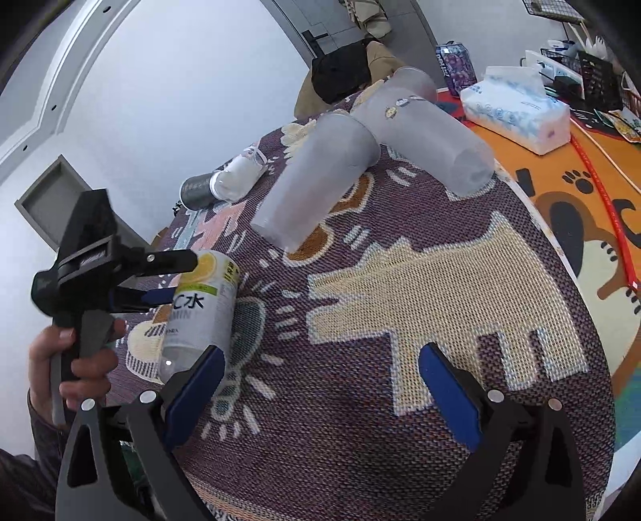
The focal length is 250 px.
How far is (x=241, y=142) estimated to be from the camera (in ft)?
5.515

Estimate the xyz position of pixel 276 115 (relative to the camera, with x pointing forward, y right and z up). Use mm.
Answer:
(1510, -319, 1166)

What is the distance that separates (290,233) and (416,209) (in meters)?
0.119

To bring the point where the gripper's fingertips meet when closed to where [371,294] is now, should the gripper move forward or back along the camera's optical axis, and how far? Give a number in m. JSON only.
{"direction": "forward", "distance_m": 0.047}

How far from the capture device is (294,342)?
0.616ft

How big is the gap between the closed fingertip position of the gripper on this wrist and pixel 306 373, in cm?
5.1

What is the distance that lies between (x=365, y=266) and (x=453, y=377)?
0.126 meters

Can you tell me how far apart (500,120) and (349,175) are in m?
0.208

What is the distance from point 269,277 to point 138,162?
8.096ft

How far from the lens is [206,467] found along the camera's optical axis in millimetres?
148

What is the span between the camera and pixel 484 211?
164mm

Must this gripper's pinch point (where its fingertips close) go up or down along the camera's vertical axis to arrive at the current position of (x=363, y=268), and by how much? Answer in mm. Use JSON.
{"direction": "up", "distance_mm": 41}

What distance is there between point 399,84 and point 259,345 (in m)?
0.377

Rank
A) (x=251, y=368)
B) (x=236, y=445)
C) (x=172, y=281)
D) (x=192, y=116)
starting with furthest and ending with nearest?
(x=192, y=116) > (x=172, y=281) > (x=251, y=368) > (x=236, y=445)

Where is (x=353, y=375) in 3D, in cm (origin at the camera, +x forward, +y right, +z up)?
(14.9, 2.2, -6.5)

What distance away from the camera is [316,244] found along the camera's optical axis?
24.4 centimetres

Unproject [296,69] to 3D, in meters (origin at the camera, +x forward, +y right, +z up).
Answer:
(1.231, -0.162, 1.383)

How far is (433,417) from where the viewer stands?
109 mm

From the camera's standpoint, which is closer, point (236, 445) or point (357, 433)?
point (357, 433)

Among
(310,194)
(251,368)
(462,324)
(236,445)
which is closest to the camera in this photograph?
(462,324)

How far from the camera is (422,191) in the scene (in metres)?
0.213

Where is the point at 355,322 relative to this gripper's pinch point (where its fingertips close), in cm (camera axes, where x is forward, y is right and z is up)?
(4.2, 2.4, 0.3)

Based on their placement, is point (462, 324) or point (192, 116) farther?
point (192, 116)

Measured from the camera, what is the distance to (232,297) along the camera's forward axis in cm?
22.2

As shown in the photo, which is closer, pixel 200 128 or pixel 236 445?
pixel 236 445

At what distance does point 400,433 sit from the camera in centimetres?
11.3

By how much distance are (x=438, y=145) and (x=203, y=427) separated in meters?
0.326
